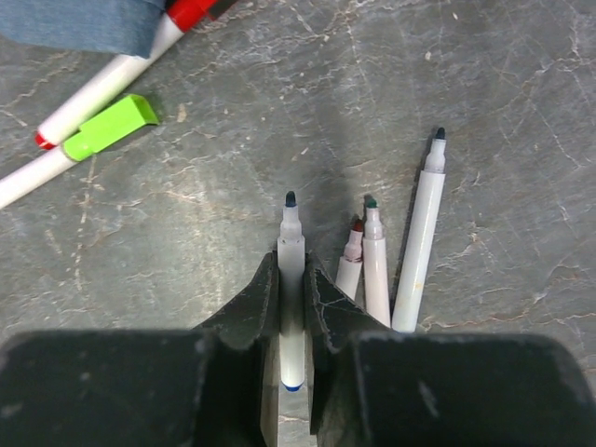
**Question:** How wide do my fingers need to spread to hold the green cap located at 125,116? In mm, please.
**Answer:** About 11 millimetres, judging by the image.

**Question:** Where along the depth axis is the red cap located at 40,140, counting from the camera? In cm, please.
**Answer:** Close to 13.8 centimetres.

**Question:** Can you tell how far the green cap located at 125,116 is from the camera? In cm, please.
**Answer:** Its depth is about 13.0 centimetres.

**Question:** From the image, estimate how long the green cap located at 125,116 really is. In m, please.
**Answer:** Around 0.036 metres long.

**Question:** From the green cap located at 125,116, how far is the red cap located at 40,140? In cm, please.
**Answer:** Around 3.8 centimetres.

